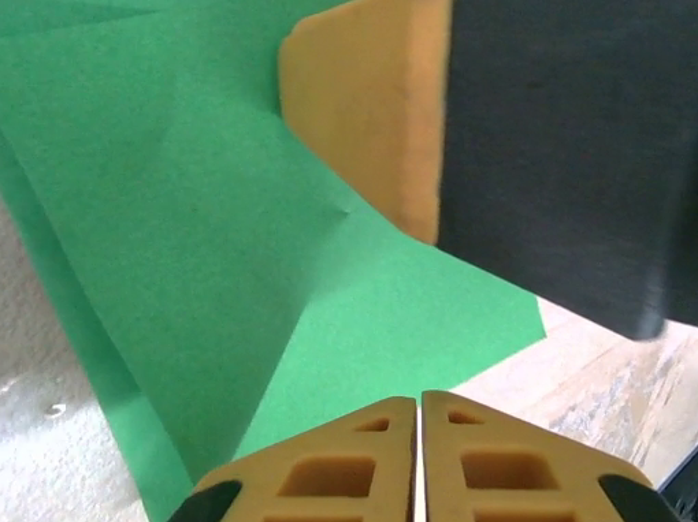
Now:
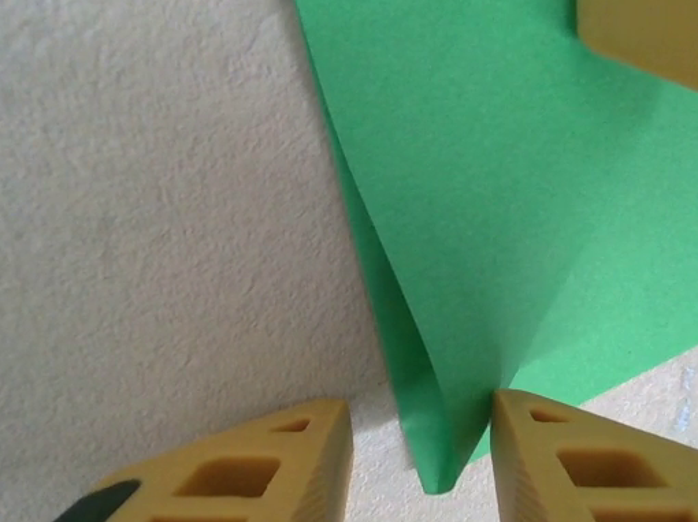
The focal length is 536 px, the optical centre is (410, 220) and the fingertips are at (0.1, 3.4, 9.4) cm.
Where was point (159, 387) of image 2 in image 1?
out of view
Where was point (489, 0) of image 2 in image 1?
[195, 84]
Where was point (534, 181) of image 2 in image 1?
[259, 250]
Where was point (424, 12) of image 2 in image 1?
[130, 97]
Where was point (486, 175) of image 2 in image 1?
[214, 252]
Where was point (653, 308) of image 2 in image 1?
[403, 349]
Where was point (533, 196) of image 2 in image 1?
[260, 264]
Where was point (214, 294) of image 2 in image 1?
out of view
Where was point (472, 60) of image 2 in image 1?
[190, 141]
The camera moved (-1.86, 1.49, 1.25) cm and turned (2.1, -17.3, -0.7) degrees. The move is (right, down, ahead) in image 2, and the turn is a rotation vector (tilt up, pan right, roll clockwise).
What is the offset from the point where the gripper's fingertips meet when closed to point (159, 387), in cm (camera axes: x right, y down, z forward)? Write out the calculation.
In image 1: out of view, so can't triangulate
Depth ≈ 7.9 cm
Right of the camera = (x - centre x) · depth / focal length = (159 - 410) · 7.9 / 536 = -3.7 cm
Down from the camera = (y - centre y) · depth / focal length = (387 - 220) · 7.9 / 536 = 2.5 cm
From the fingertips = (right, down, depth) - fingertips = (-3.7, 2.5, 7.9) - (0.1, 3.4, 9.4) = (-3.8, -0.9, -1.5) cm
Between the fingers? maybe
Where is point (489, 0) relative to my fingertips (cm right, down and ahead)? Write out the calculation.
In image 1: (195, 84)
Lens distortion: small
With the camera's turn undone = (195, 84) rotated by (-2.1, 17.3, 0.7) degrees = (370, 112)
Disparity in x = 370 - 489 = -119 px
Pixels from centre = 370 - 410 = -40 px
Depth = (focal length · move right - pixels from centre · move ahead) / disparity = (536 · (-1.86) - (-40) · 1.25) / (-119) = (-996.96 - (-50)) / (-119) = -946.96 / (-119) = 8.0 cm
Right of the camera = (x - centre x) · depth / focal length = (489 - 410) · 8.0 / 536 = 1.2 cm
Down from the camera = (y - centre y) · depth / focal length = (0 - 220) · 8.0 / 536 = -3.3 cm
From the fingertips = (right, down, depth) - fingertips = (1.2, -3.3, 8.0) - (0.1, 3.4, 9.4) = (1.1, -6.7, -1.4) cm
Between the fingers? no
